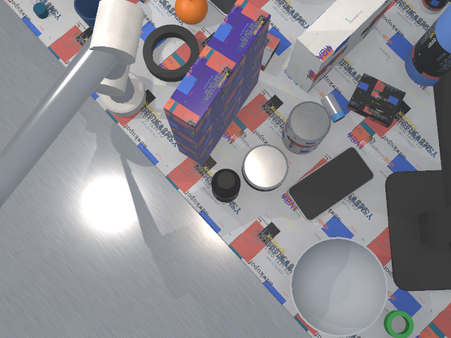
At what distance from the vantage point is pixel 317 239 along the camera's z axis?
3.320 ft

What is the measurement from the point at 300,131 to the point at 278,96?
149mm

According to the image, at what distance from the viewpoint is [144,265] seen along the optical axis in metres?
1.744

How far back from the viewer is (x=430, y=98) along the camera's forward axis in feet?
3.480

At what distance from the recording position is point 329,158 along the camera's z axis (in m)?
1.039

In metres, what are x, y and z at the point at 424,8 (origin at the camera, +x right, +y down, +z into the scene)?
(0.394, -0.317, 1.083)

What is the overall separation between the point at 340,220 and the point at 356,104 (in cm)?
22.1

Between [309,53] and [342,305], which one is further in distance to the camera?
[342,305]

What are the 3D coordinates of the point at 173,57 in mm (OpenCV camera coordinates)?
(-101, -219, 1071)

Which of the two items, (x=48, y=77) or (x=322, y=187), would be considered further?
(x=48, y=77)

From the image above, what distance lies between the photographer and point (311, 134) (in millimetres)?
933

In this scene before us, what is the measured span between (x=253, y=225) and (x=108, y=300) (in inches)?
34.66

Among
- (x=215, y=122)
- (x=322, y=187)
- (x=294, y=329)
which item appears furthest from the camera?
(x=294, y=329)

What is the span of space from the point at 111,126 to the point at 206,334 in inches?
29.26

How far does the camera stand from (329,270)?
99.8 cm

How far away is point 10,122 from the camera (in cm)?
182.2

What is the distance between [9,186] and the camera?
2.599 ft

